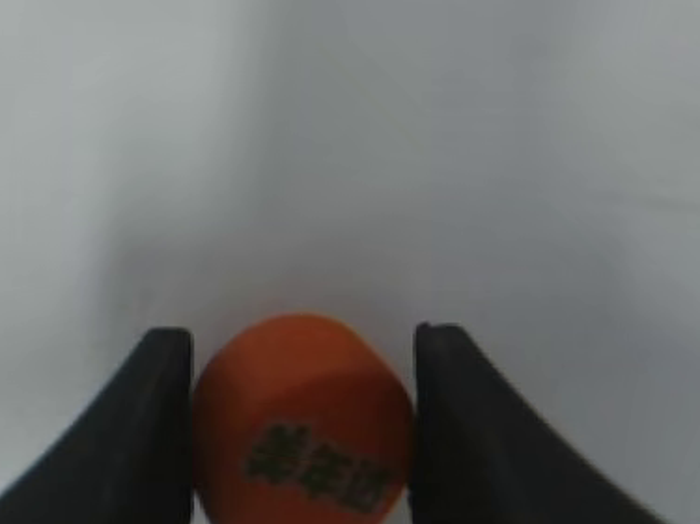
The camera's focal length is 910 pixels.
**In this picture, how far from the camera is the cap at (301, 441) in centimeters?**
10.6 cm

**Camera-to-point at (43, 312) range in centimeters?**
11.8 cm

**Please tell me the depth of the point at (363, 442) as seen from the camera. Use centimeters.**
10.9 cm

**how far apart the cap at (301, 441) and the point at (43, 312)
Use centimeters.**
3.8 cm

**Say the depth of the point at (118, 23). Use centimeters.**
11.4 cm

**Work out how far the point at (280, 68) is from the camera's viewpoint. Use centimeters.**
11.6 cm

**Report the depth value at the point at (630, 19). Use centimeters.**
11.9 cm

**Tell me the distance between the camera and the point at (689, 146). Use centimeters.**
12.2 cm

